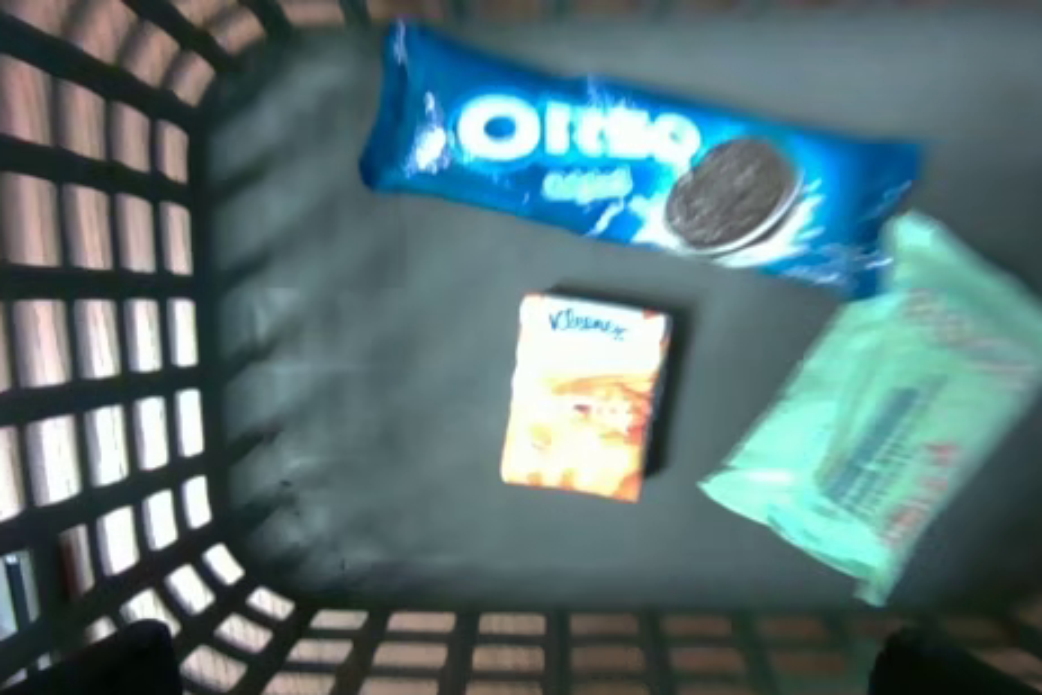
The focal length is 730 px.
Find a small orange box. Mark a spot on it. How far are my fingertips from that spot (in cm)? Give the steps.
Where the fingertips would meet: pixel (514, 665), depth ≈ 9.5 cm
Small orange box: pixel (581, 394), depth ≈ 27.2 cm
Ahead = object depth − fingertip depth = 27.2 − 9.5 = 17.7 cm
Right of the fingertips ≈ 2.3 cm
Down from the fingertips ≈ -3.8 cm
Straight-line distance = √(ahead² + right² + down²) = √(17.7² + 2.3² + (-3.8)²) = 18.2 cm
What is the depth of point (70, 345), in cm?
22.5
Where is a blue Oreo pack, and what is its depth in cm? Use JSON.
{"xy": [629, 167], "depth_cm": 26.7}
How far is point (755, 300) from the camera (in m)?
0.289
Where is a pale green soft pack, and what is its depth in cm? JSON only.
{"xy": [901, 417], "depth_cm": 27.1}
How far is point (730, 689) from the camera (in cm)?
25.3
